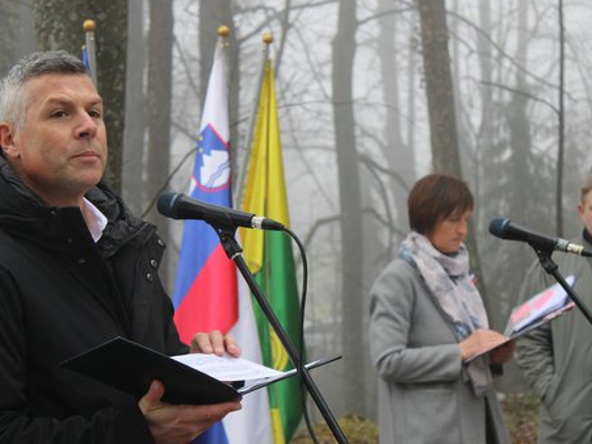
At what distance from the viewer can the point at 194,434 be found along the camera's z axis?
6.32 feet

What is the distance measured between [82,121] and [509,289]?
13.0 meters

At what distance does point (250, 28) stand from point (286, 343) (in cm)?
1256

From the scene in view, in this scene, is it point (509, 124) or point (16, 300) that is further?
point (509, 124)

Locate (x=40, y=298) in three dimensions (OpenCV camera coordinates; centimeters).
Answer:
(-52, 16, 189)

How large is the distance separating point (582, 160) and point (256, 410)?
1409cm

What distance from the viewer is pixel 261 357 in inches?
178

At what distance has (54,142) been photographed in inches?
79.8

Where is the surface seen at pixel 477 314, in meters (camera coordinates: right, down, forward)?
(0.74, 0.38, 3.83)

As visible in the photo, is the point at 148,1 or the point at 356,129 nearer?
the point at 148,1

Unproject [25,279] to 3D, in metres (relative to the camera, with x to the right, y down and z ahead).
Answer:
(-0.55, 0.12, 1.89)

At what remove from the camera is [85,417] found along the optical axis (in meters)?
1.92

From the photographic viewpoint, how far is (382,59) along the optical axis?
16.8m

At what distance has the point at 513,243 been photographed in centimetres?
1435

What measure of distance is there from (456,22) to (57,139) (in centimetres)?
1498

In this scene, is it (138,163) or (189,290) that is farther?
(138,163)

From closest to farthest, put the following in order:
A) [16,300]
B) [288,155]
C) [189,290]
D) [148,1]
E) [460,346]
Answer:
[16,300] → [460,346] → [189,290] → [148,1] → [288,155]

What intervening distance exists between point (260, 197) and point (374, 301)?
1190mm

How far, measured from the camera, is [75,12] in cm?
433

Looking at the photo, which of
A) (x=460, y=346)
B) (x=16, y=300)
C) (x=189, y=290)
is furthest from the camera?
(x=189, y=290)

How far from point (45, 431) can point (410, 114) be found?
16.1 m

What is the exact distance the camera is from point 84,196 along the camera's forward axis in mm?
2343

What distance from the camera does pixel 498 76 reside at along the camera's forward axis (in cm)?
1696
